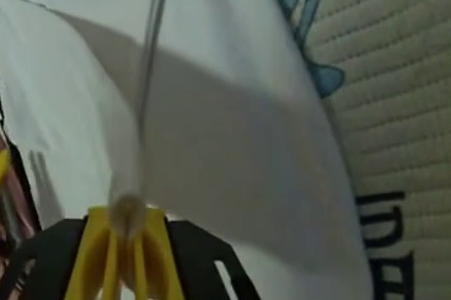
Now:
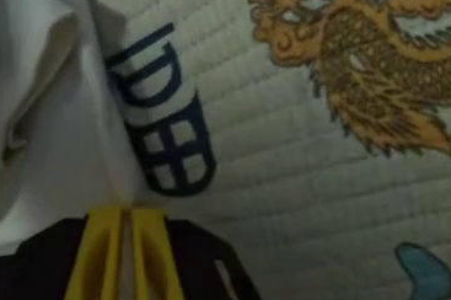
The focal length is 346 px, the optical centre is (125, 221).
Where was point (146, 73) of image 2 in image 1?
[372, 220]
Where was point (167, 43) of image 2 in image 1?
[397, 205]
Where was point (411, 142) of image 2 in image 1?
out of view
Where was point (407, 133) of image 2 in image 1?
out of view
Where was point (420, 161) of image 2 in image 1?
out of view
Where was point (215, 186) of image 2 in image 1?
out of view
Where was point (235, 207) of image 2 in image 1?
out of view
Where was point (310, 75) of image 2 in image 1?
out of view
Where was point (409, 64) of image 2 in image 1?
out of view
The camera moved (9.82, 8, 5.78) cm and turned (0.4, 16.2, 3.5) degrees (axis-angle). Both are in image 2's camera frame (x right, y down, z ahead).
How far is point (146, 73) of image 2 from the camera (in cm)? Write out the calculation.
In image 1: (372, 220)
Lens distortion: too large to triangulate
Depth: about 19.1 cm
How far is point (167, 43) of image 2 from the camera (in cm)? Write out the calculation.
In image 1: (397, 205)
Lens distortion: too large to triangulate
Depth: about 17.5 cm
